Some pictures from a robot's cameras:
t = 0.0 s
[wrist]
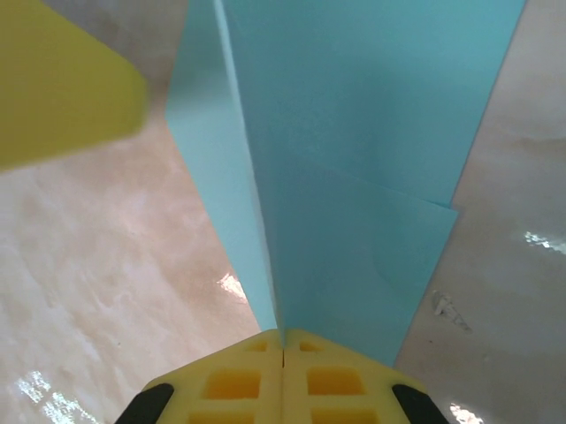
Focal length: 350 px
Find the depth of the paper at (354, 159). Maybe 0.096 m.
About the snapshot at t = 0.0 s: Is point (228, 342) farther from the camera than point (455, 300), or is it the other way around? Point (228, 342) is farther.
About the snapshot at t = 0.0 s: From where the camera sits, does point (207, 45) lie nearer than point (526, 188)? No.
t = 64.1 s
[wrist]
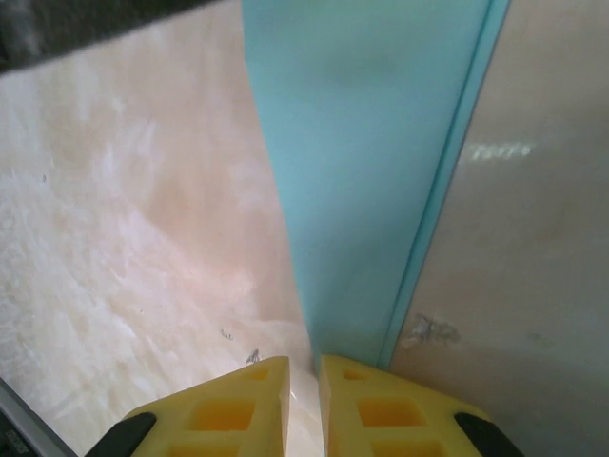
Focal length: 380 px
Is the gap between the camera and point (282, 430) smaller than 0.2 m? Yes.
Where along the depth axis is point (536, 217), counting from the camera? Approximately 0.061 m.
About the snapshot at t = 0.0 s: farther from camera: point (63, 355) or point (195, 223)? Point (63, 355) is further.
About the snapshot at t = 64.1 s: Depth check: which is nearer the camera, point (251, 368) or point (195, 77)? Point (251, 368) is closer to the camera.
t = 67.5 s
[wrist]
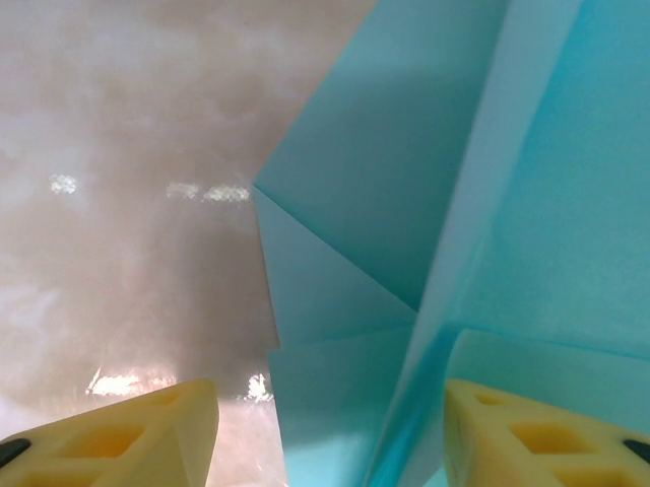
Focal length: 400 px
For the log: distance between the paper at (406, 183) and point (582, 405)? It comes to 0.074 m.
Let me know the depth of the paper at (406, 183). Roughly 0.103 m from the viewpoint.
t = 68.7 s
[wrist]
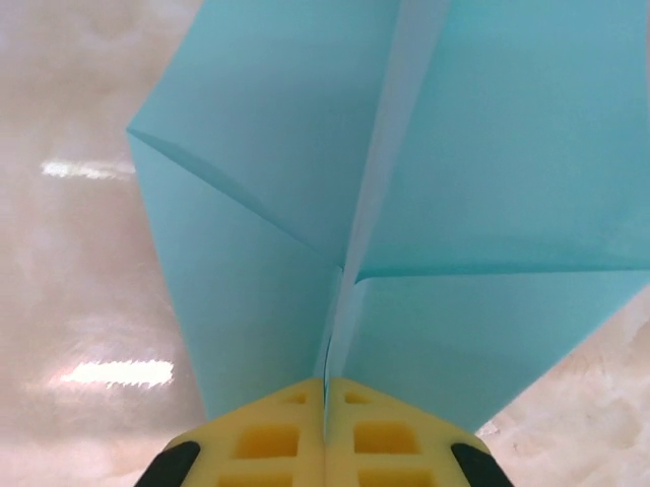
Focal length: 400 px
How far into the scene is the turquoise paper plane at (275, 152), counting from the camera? I'd say 0.093 m.
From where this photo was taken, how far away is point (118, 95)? Its depth is about 0.084 m.
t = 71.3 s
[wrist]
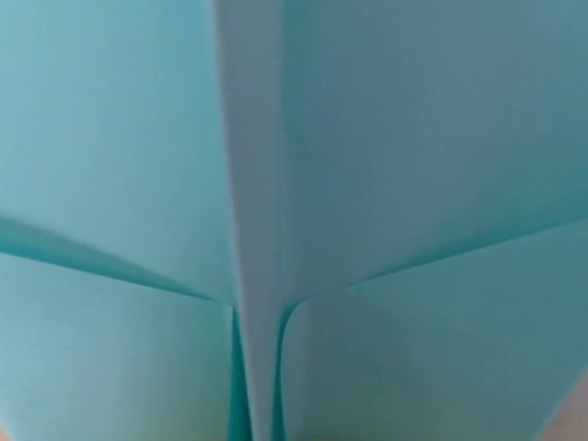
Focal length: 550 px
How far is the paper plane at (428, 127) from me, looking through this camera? Close to 0.087 m.
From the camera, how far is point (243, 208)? Around 0.088 m.
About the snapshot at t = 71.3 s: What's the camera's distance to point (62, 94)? Its depth is about 0.089 m.
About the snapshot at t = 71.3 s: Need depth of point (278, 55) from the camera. Around 0.088 m.
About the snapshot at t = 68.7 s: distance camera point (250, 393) Approximately 0.102 m.
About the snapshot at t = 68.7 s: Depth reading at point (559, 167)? Point (559, 167) sits about 0.103 m away.
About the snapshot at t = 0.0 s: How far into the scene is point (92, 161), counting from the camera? Roughly 0.138 m.
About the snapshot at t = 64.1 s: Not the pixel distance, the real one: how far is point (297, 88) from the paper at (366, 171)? approx 0.026 m
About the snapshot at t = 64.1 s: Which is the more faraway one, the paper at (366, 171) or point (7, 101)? Farther: point (7, 101)
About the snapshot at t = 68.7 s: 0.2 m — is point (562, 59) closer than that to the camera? Yes.
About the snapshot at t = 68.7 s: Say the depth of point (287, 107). Estimated at 0.091 m.
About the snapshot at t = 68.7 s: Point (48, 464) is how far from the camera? Close to 0.099 m.
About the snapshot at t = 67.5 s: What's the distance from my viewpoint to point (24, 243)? About 0.101 m.
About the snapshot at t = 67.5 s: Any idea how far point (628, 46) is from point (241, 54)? ~0.095 m
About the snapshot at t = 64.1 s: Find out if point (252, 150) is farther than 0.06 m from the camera Yes.
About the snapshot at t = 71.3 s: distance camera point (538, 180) About 0.086 m from the camera.
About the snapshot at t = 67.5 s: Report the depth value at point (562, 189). I'd say 0.103 m.
